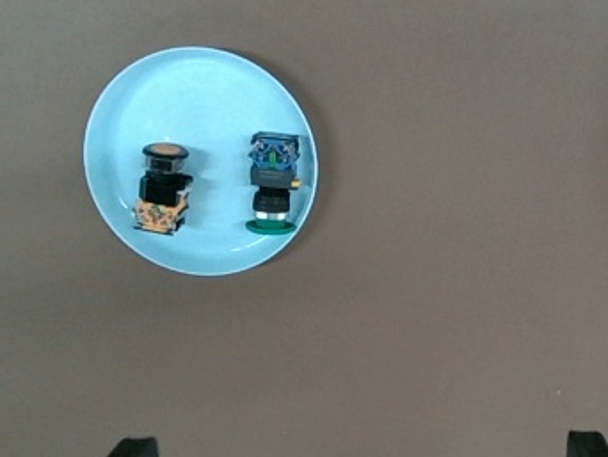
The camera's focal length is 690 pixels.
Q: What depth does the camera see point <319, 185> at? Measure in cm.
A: 56.8 cm
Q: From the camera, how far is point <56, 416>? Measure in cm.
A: 66.8 cm
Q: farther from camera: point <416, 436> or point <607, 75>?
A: point <416, 436>
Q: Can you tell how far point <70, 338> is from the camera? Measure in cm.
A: 64.3 cm
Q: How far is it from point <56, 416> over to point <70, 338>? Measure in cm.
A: 8.0 cm
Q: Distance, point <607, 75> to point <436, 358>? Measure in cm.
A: 27.7 cm
